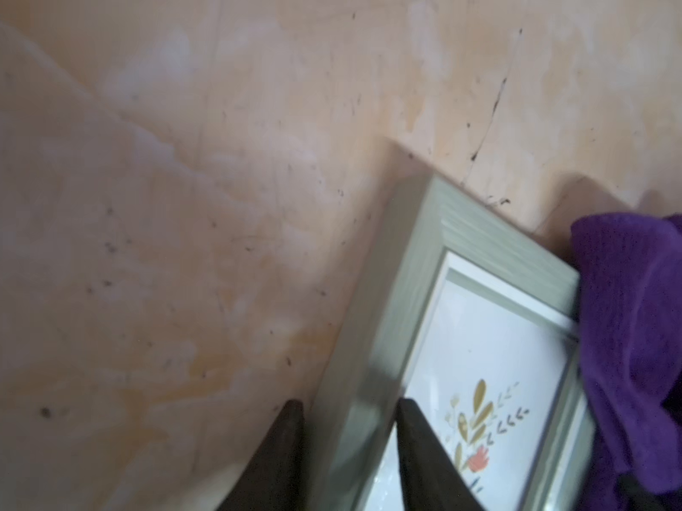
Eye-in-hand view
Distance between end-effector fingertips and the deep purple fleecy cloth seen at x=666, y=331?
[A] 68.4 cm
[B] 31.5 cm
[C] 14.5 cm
C
